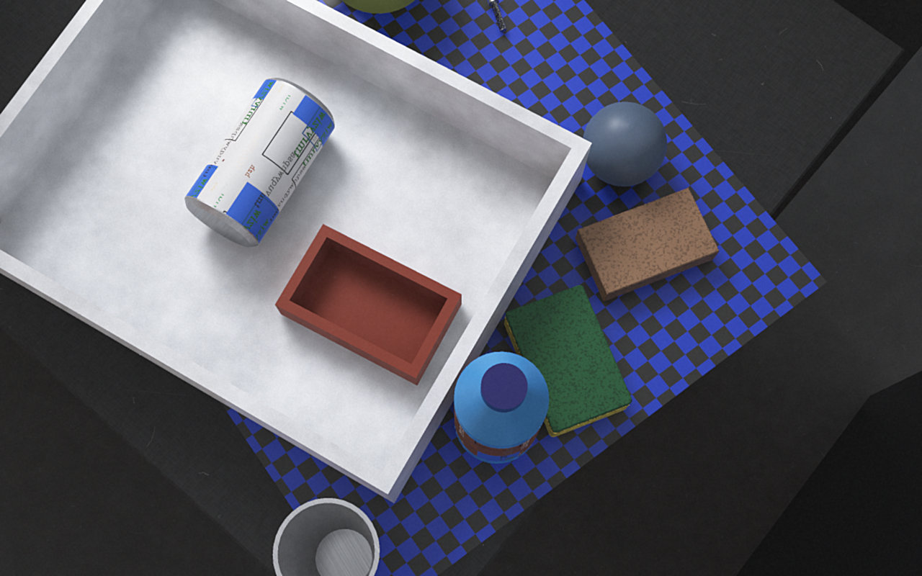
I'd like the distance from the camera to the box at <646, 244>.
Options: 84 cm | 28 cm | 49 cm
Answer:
84 cm
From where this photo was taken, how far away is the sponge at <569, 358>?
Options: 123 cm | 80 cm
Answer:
80 cm
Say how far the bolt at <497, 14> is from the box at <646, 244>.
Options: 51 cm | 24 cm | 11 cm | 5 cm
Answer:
24 cm
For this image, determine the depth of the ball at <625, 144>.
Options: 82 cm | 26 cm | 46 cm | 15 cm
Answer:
82 cm
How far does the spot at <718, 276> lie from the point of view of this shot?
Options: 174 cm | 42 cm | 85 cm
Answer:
85 cm
